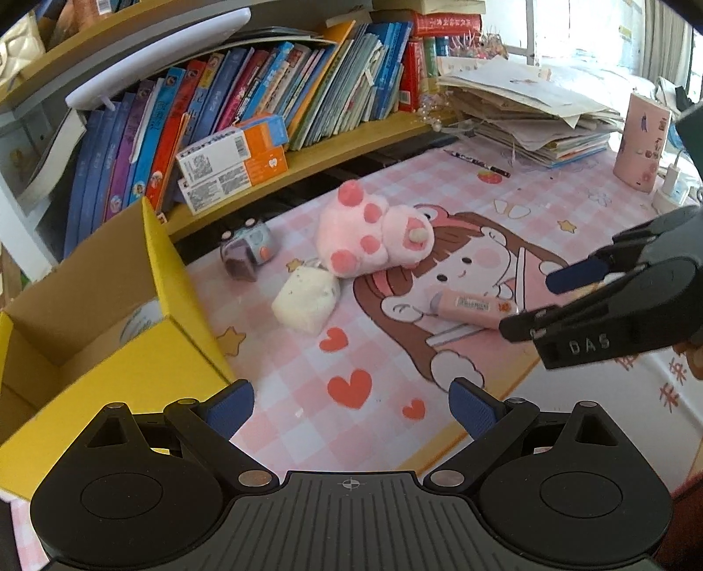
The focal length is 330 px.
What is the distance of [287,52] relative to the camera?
0.35m

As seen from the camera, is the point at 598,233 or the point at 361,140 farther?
the point at 361,140

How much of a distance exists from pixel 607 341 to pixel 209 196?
0.43 meters

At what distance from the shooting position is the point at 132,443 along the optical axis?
0.208 feet

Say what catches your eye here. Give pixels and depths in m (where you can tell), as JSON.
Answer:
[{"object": "yellow cardboard box", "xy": [132, 377], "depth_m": 0.157}, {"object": "grey cube toy", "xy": [248, 252], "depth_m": 0.332}, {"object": "pink cup", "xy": [641, 140]}, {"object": "pink plush toy", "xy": [374, 233], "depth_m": 0.276}, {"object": "pink tube", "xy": [474, 308], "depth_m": 0.256}, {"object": "white speckled block", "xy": [308, 298], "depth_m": 0.277}]

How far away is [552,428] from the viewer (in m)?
0.07

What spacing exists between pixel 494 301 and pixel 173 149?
1.342 ft

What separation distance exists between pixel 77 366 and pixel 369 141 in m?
0.52

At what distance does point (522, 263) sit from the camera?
12.01 inches

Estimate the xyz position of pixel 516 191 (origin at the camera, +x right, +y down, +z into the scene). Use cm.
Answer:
(22.4, -15.3, 39.2)

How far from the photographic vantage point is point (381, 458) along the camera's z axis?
0.21 m

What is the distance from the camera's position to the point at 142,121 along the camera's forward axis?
12.14 inches

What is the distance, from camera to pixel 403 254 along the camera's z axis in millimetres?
286

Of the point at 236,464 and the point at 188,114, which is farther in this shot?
the point at 188,114

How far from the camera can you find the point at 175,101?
12.68 inches

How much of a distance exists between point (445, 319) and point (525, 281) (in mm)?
97

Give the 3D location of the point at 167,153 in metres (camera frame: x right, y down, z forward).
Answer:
(-0.249, -0.200, 0.357)
